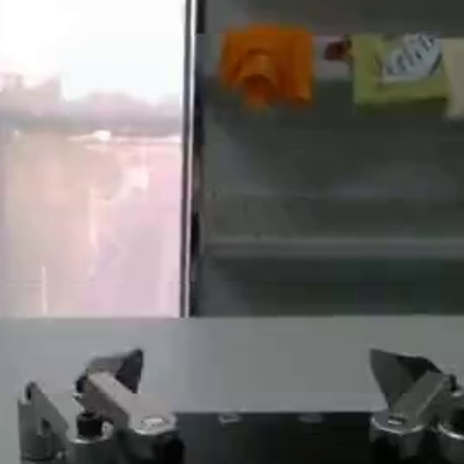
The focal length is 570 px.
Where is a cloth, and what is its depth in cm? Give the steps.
Position in the image: (267, 59)
Endpoints: (219, 67), (313, 67)
Size in pixels = 313 - 219 = 94 px
Actual size ≈ 18.4 cm
Distance from the camera = focal length × actual size / size in pixels = 570 × 18.4 / 94 = 111.6 cm
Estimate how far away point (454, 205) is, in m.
1.534
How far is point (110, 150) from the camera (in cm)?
169.0
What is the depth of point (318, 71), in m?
1.129
